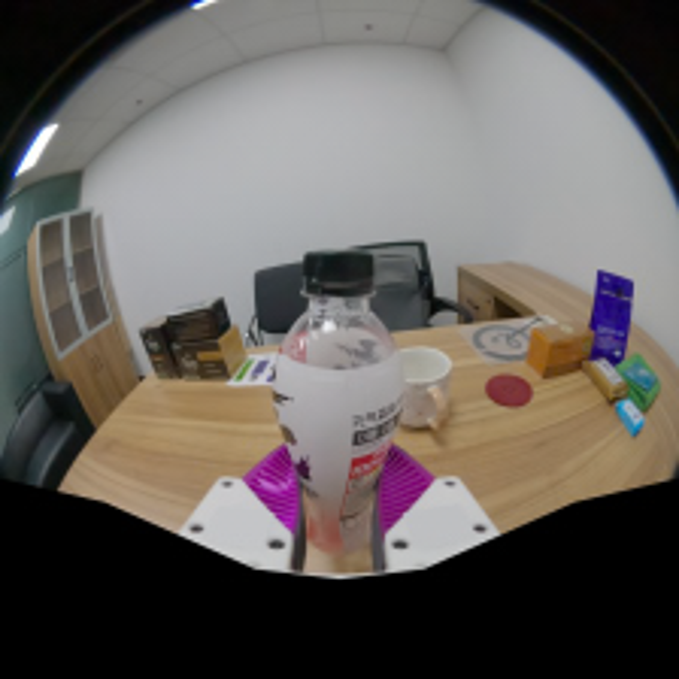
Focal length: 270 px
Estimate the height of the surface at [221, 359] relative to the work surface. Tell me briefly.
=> Its height is 5.2 centimetres.
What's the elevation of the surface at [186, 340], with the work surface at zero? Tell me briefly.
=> Its height is 10.2 centimetres.
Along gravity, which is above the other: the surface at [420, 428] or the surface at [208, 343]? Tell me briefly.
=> The surface at [208, 343] is higher.
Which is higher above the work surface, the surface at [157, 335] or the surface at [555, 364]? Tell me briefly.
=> The surface at [157, 335] is higher.
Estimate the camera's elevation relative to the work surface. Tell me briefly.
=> The camera is at 27.5 centimetres.
